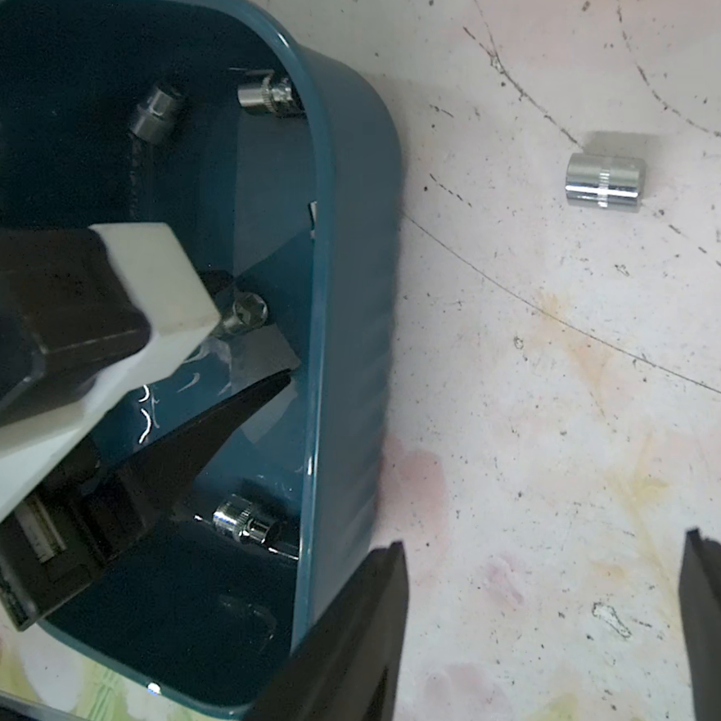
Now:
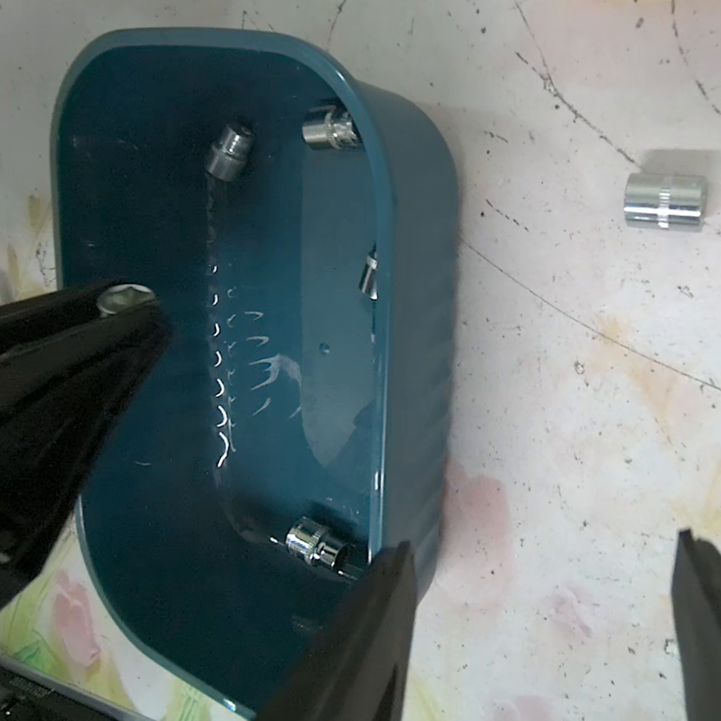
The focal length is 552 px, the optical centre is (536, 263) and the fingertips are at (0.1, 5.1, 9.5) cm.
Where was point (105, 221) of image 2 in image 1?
[14, 182]
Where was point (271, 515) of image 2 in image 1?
[196, 494]
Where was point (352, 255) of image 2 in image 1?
[287, 226]
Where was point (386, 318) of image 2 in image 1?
[324, 292]
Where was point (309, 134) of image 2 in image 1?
[245, 98]
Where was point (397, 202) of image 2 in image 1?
[338, 173]
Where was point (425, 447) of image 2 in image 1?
[361, 422]
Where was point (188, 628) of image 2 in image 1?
[108, 612]
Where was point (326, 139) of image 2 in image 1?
[263, 104]
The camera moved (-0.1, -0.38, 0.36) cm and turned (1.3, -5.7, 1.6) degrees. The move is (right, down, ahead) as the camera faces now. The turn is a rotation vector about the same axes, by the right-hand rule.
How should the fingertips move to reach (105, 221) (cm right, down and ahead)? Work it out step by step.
Match in image 1: (14, 182)
Lens distortion: small, but non-square pixels can throw off triangulation
Depth ≈ 23.5 cm
Right of the camera = (x - centre x) · depth / focal length = (105 - 536) · 23.5 / 552 = -18.3 cm
Down from the camera = (y - centre y) · depth / focal length = (221 - 263) · 23.5 / 552 = -1.8 cm
From the fingertips = (right, down, depth) - fingertips = (-18.3, -1.8, 23.5) - (0.1, 5.1, 9.5) = (-18.4, -6.9, 14.0) cm
Between the fingers? no
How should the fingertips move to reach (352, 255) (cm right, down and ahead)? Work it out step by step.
Match in image 1: (287, 226)
Lens distortion: small
Without the rotation = (287, 226) rotated by (-1.3, 5.7, -1.6) degrees = (350, 246)
Disparity in y = 246 - 255 = -9 px, too small to triangulate
Depth ≈ 25.0 cm
Right of the camera = (x - centre x) · depth / focal length = (352 - 536) · 25.0 / 552 = -8.3 cm
Down from the camera = (y - centre y) · depth / focal length = (255 - 263) · 25.0 / 552 = -0.4 cm
From the fingertips = (right, down, depth) - fingertips = (-8.3, -0.4, 25.0) - (0.1, 5.1, 9.5) = (-8.4, -5.5, 15.5) cm
Between the fingers? no
